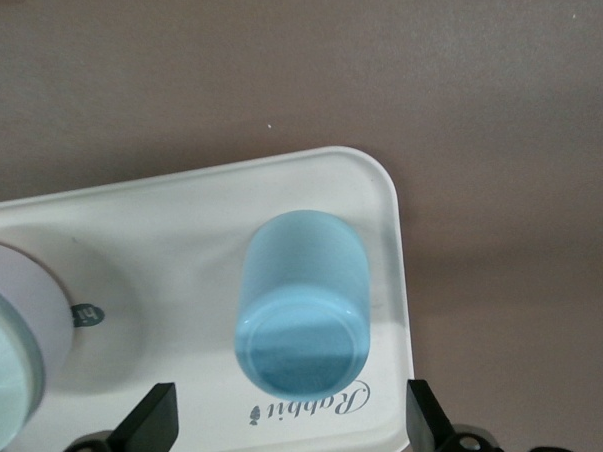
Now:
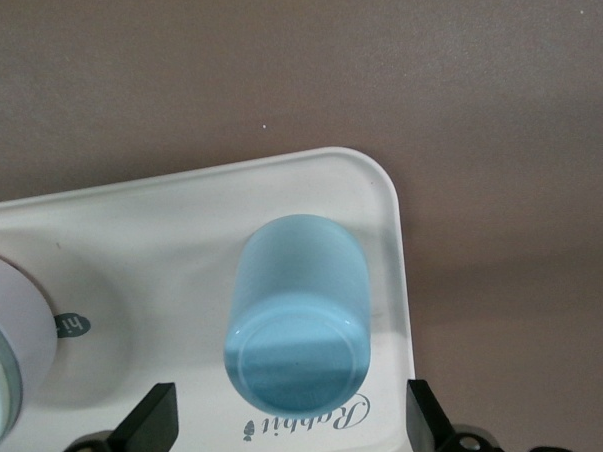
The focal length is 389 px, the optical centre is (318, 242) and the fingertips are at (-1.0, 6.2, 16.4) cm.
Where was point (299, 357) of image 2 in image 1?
[304, 344]
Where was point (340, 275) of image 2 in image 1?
[342, 268]
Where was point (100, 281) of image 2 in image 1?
[113, 273]
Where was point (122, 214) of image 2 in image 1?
[134, 210]
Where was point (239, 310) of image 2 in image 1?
[247, 301]
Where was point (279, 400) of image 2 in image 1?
[285, 384]
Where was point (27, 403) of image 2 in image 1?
[48, 388]
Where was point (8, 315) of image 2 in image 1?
[30, 305]
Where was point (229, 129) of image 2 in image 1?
[236, 129]
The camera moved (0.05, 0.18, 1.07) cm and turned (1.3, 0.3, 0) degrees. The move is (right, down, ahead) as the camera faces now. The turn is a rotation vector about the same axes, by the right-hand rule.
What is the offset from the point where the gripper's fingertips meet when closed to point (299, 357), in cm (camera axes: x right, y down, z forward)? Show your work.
Match in image 1: (304, 344)
Lens distortion: small
Corrected for the turn = (304, 344) rotated by (-1.3, -0.3, 0) degrees = (302, 354)
Disparity in x = 302 − 299 = 3 px, too small to triangulate
Depth ≈ 14.0 cm
Right of the camera = (x − centre x) × depth ÷ focal length = (299 − 318) × 14.0 ÷ 389 = -0.7 cm
Down from the camera = (y − centre y) × depth ÷ focal length = (357 − 242) × 14.0 ÷ 389 = 4.1 cm
Offset = (right, down, depth) − fingertips = (-0.7, 4.1, 14.0) − (-1.0, 6.2, 16.4) = (0.3, -2.1, -2.4) cm
Between the fingers? no
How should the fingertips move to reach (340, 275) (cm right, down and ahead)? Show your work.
Match in image 1: (342, 268)
Lens distortion: small
Corrected for the turn = (342, 268) rotated by (-1.3, -0.3, 0) degrees = (340, 277)
Disparity in y = 277 − 275 = 2 px, too small to triangulate
Depth ≈ 16.6 cm
Right of the camera = (x − centre x) × depth ÷ focal length = (340 − 318) × 16.6 ÷ 389 = 0.9 cm
Down from the camera = (y − centre y) × depth ÷ focal length = (275 − 242) × 16.6 ÷ 389 = 1.4 cm
Offset = (right, down, depth) − fingertips = (0.9, 1.4, 16.6) − (-1.0, 6.2, 16.4) = (1.9, -4.8, 0.2) cm
Between the fingers? no
